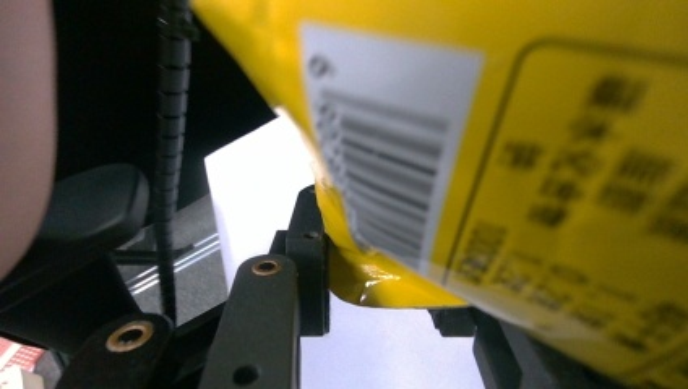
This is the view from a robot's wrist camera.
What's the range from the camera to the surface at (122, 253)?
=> 1.271 meters
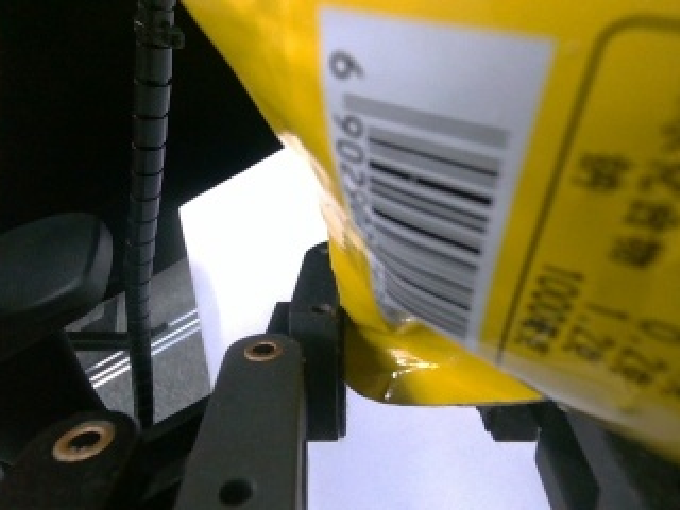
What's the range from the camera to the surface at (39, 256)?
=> 0.257 meters
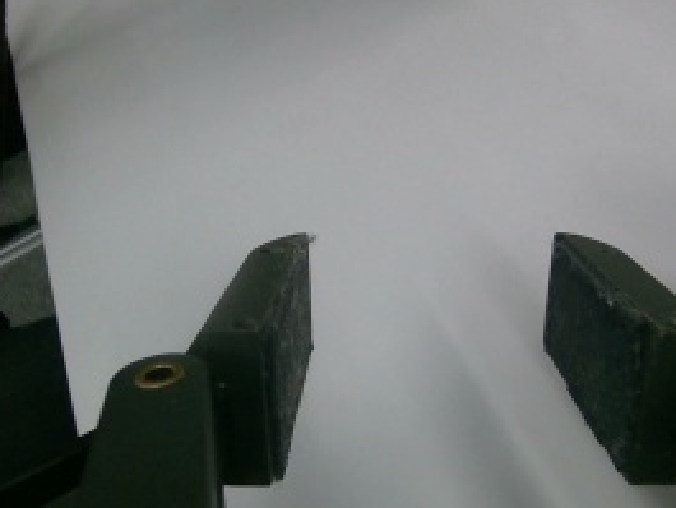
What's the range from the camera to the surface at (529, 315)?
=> 0.167 meters
